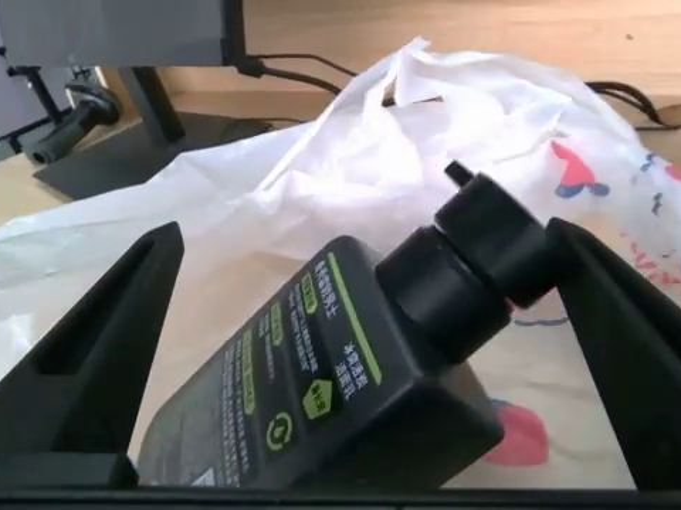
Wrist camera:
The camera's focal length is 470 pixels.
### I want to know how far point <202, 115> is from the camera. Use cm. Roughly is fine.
53 cm

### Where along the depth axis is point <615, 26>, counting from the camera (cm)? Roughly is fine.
33 cm

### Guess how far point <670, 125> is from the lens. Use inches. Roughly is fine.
12 in

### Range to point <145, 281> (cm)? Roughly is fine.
10 cm

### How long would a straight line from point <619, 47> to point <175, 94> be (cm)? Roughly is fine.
52 cm

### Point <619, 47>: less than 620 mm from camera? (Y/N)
Y

